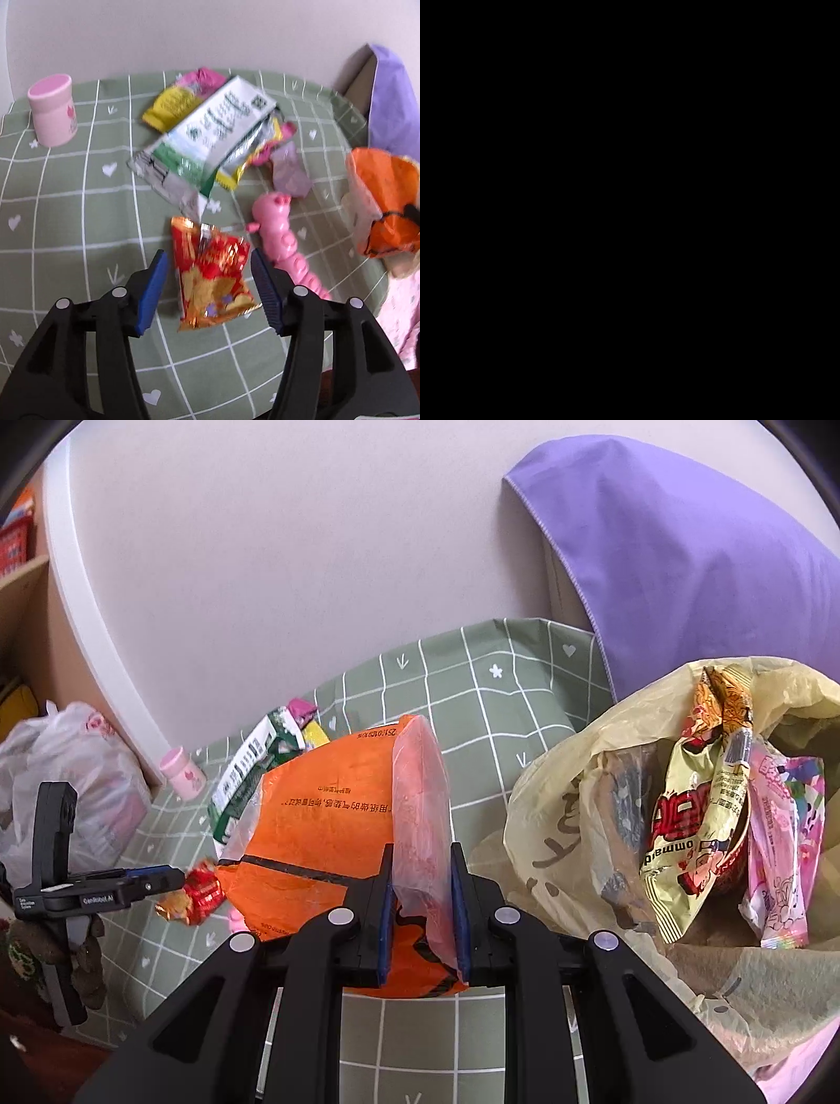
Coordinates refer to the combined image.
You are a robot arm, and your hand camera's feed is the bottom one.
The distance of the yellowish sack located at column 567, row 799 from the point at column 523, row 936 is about 11 centimeters.
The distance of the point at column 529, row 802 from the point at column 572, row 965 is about 11 centimeters.
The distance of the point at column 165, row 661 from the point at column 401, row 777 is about 47 centimeters.
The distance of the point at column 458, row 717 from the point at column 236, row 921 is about 25 centimeters.
